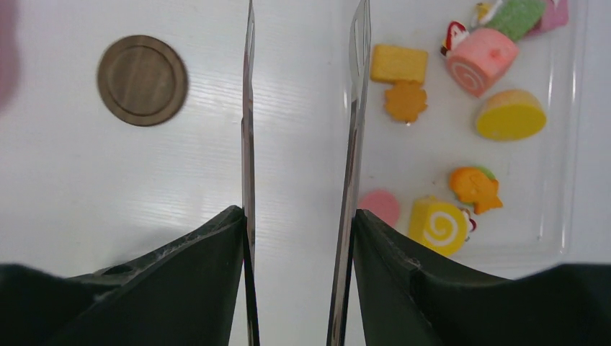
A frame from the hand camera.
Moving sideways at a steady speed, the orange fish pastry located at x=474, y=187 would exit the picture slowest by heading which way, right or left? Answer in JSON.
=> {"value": "left"}
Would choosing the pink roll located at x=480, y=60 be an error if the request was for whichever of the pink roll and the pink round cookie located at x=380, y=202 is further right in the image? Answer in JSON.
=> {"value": "no"}
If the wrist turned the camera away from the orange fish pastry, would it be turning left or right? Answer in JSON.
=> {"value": "left"}
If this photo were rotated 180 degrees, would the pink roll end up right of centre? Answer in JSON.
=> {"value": "no"}
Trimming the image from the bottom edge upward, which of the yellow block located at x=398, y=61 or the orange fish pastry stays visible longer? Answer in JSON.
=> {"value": "the yellow block"}
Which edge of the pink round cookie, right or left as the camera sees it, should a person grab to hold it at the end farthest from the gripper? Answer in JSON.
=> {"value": "right"}
